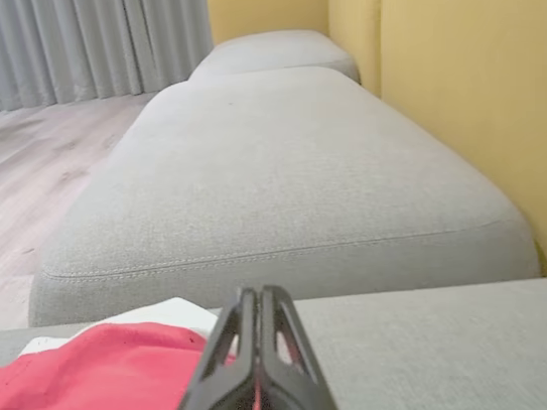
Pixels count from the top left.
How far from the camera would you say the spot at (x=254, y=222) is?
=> 53.1cm
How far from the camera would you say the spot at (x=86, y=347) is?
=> 20.8cm
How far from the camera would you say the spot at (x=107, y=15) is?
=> 338.8cm
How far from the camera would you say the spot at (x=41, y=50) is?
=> 346.8cm
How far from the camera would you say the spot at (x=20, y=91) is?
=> 354.5cm
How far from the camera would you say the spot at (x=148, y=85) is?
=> 356.6cm
